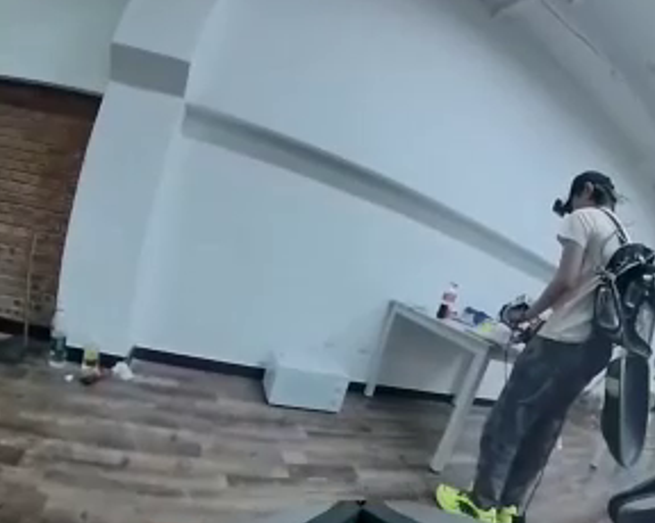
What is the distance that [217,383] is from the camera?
1.930 metres

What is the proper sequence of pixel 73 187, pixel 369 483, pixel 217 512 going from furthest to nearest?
pixel 73 187, pixel 369 483, pixel 217 512

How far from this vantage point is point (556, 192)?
2.657 m

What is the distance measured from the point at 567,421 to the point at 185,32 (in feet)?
15.091

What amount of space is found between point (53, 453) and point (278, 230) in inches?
63.37

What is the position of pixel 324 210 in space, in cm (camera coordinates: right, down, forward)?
(-2.2, -32.3, 220.2)

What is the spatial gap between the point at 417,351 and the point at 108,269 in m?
2.143

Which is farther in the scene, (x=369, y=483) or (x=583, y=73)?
(x=583, y=73)

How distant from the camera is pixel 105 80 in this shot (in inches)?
65.64

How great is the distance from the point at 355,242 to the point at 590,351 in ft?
4.991

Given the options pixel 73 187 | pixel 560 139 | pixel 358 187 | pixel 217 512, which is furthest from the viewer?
pixel 560 139

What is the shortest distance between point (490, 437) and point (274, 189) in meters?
1.769

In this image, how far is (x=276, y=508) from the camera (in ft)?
3.390

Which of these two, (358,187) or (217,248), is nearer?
(217,248)

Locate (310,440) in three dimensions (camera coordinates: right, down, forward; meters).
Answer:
(-0.097, 0.897, 1.587)

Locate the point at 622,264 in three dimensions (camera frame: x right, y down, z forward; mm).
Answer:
(1128, -38, 1083)

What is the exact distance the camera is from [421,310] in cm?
223.8

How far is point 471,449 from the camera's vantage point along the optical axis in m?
1.909

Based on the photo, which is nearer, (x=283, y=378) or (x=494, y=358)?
(x=494, y=358)

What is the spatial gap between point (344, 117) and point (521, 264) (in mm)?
1935

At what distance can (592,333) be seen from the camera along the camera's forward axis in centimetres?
111.2

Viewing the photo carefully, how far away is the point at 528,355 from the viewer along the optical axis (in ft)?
4.081

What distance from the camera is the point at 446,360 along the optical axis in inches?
104.24
